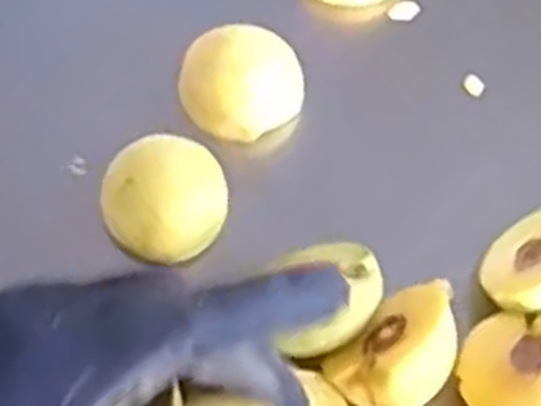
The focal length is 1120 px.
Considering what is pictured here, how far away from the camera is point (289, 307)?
322 millimetres

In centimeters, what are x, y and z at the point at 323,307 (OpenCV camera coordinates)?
(1.5, 3.0, 32.7)

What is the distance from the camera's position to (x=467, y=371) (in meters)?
0.485

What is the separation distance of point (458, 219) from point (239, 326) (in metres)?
0.360

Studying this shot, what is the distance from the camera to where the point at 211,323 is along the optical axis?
1.032 ft

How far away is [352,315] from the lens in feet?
1.582

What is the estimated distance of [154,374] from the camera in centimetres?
31.5

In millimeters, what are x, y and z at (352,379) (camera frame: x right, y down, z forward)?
(34, 74, 477)

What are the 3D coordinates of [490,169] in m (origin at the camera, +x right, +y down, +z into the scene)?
(0.127, -0.020, 0.648)

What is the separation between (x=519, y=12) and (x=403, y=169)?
112 mm

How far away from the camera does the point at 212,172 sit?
1.779ft

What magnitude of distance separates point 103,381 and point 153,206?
0.238m

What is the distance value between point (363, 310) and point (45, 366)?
0.204 metres

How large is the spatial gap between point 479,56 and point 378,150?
80mm

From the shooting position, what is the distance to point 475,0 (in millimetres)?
635

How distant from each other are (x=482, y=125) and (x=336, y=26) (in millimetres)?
102

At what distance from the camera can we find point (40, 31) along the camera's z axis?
1.356m

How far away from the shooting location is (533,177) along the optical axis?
2.105 ft
